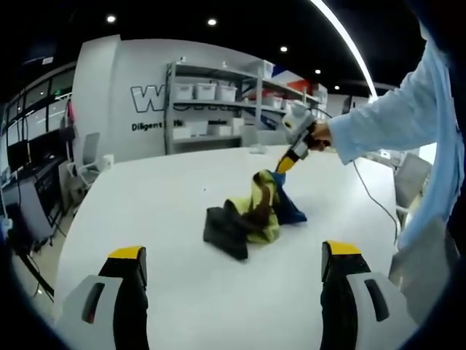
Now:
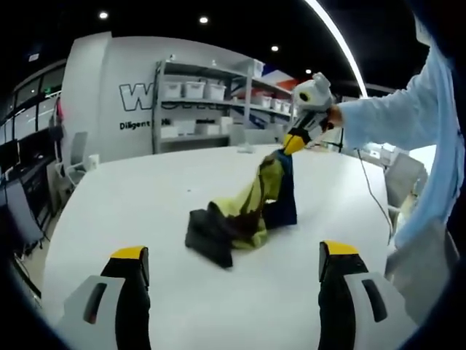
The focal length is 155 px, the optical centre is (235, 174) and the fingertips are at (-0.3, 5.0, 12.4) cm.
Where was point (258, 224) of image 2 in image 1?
[269, 219]
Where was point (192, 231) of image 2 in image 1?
[209, 227]
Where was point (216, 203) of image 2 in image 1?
[232, 201]
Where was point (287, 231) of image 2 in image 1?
[299, 227]
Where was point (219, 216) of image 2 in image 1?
[235, 213]
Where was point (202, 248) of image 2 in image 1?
[219, 242]
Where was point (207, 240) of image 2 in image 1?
[223, 236]
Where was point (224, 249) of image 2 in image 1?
[240, 244]
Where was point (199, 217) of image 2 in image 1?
[216, 214]
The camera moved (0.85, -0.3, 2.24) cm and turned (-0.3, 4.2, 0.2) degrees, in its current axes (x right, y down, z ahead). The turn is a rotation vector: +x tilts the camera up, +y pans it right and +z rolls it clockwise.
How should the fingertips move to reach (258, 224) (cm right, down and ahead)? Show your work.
Same point in image 1: (269, 219)
Lens distortion: small
Without the rotation = (269, 219) rotated by (0.3, -4.2, -0.2) degrees = (257, 217)
Parallax in y = 217 − 224 = -7 px, too small to triangulate
Depth by eye ≈ 29.4 cm
Right of the camera ≈ 4.6 cm
Down from the camera ≈ 9.9 cm
From the fingertips = (right, down, depth) − fingertips = (4.6, 9.9, 29.4) − (-0.3, 5.0, 12.4) = (4.9, 4.9, 17.0) cm
Between the fingers? no
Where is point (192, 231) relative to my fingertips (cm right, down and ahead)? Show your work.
Same point in image 1: (209, 227)
Lens distortion: small
Without the rotation = (209, 227) rotated by (0.3, -4.2, -0.2) degrees = (197, 227)
Parallax in x = 197 − 192 = 5 px, too small to triangulate
Depth by eye ≈ 29.2 cm
Right of the camera ≈ -8.8 cm
Down from the camera ≈ 11.6 cm
From the fingertips = (right, down, depth) − fingertips = (-8.8, 11.6, 29.2) − (-0.3, 5.0, 12.4) = (-8.5, 6.6, 16.8) cm
Between the fingers? no
